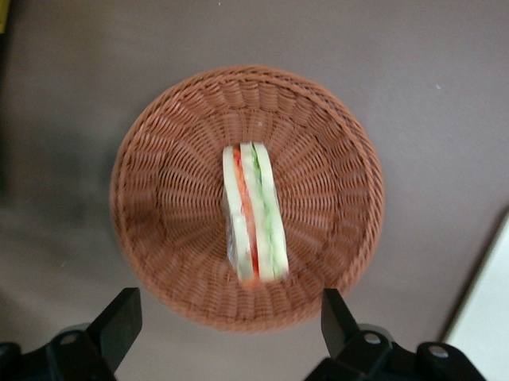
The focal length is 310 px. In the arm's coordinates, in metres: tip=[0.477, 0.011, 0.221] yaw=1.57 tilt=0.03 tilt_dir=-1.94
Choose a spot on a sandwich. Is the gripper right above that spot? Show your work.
Sandwich: pixel (252, 213)
Where the gripper would land: (246, 231)
Offset right in the image ≈ 0.005 m
Offset up in the image ≈ 0.015 m
Image right, in the arm's axes = (cos(yaw), sin(yaw)) = (cos(1.57), sin(1.57)) = (0.001, 1.000)
Image up, in the arm's axes = (-sin(yaw), cos(yaw)) = (-1.000, 0.001)
Move = offset right × image right + offset up × image up = 0.005 × (0.001, 1.000) + 0.015 × (-1.000, 0.001) = (-0.015, 0.005) m
New position = tip + move = (0.477, 0.011) + (-0.015, 0.005) = (0.462, 0.016) m
Length of the move = √((-0.015)² + 0.005²) = 0.016 m
Lined up (within 0.02 m)? 0.016 < 0.02, so yes
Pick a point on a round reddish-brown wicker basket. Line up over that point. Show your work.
Round reddish-brown wicker basket: pixel (166, 206)
Where the gripper would land: (246, 231)
Offset right in the image ≈ -0.102 m
Offset up in the image ≈ 0.006 m
Image right, in the arm's axes = (cos(yaw), sin(yaw)) = (cos(1.57), sin(1.57)) = (0.001, 1.000)
Image up, in the arm's axes = (-sin(yaw), cos(yaw)) = (-1.000, 0.001)
Move = offset right × image right + offset up × image up = -0.102 × (0.001, 1.000) + 0.006 × (-1.000, 0.001) = (-0.006, -0.102) m
New position = tip + move = (0.477, 0.011) + (-0.006, -0.102) = (0.471, -0.091) m
Length of the move = √((-0.006)² + (-0.102)²) = 0.102 m
Lined up already (within 0.02 m)? 0.102 ≥ 0.02, so no
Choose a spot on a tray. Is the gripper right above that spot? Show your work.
Tray: pixel (487, 317)
Where the gripper would land: (246, 231)
Offset right in the image ≈ 0.305 m
Offset up in the image ≈ -0.147 m
Image right, in the arm's axes = (cos(yaw), sin(yaw)) = (cos(1.57), sin(1.57)) = (0.001, 1.000)
Image up, in the arm's axes = (-sin(yaw), cos(yaw)) = (-1.000, 0.001)
Move = offset right × image right + offset up × image up = 0.305 × (0.001, 1.000) + (-0.147) × (-1.000, 0.001) = (0.147, 0.305) m
New position = tip + move = (0.477, 0.011) + (0.147, 0.305) = (0.624, 0.316) m
Length of the move = √(0.147² + 0.305²) = 0.339 m
Lined up (within 0.02 m)? 0.339 ≥ 0.02, so no
